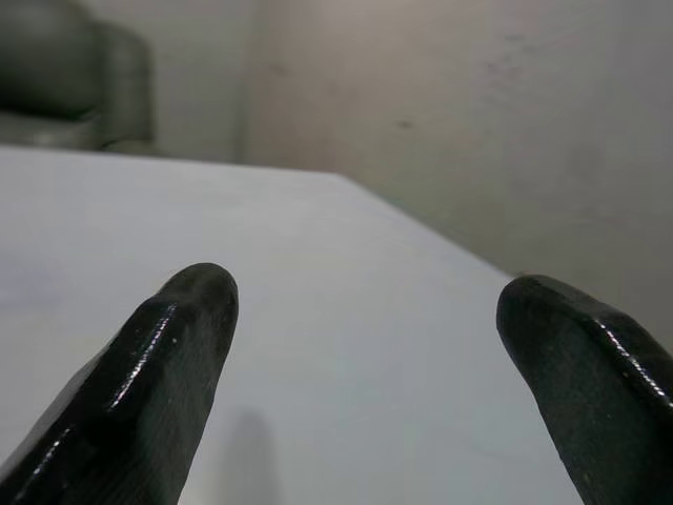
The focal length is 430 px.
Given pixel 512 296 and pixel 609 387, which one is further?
pixel 512 296

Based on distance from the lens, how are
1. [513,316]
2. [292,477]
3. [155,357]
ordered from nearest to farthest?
[155,357]
[513,316]
[292,477]

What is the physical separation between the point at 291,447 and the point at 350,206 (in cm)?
53.5

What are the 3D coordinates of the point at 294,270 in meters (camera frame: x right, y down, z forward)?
(-0.044, 0.018, 0.404)

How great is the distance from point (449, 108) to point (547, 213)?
0.285 metres

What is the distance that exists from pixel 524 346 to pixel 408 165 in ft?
2.981

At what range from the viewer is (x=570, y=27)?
30.83 inches

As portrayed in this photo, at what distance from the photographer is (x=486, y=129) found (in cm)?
83.1

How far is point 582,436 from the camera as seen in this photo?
0.073 m

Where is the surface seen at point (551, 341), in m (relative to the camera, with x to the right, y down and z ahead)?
(0.040, 0.017, 0.082)

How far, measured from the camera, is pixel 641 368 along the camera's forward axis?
0.063 metres

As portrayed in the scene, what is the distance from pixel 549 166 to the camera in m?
0.794

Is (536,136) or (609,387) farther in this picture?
(536,136)

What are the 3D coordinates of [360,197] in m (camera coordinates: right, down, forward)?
(0.031, -0.095, 0.742)

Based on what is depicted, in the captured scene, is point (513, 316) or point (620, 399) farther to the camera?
point (513, 316)

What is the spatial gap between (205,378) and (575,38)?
0.932m

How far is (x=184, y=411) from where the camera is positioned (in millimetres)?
72

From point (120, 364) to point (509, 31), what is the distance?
3.057 feet

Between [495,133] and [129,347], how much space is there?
0.862 metres

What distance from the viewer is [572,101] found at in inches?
30.88

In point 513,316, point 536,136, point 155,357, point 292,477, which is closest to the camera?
point 155,357

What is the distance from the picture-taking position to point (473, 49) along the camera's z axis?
33.14 inches

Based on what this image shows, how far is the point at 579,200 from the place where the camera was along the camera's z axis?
0.783 meters
